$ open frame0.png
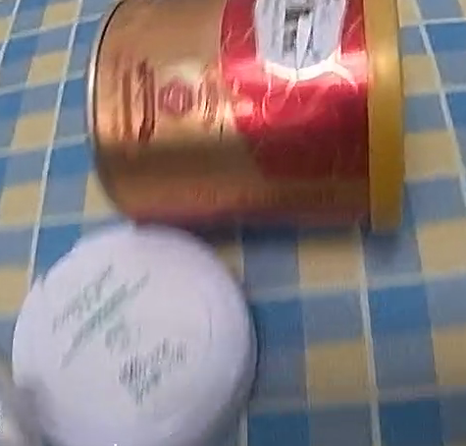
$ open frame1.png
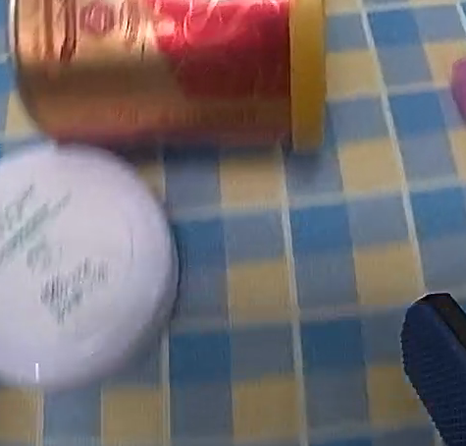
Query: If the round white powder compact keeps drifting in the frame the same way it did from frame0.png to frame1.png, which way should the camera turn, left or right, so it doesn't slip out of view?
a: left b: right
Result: a: left
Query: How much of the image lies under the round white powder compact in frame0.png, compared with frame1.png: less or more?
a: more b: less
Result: b: less
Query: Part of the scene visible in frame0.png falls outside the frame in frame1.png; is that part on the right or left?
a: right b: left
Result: b: left
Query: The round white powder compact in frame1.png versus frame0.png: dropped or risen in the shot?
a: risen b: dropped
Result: a: risen
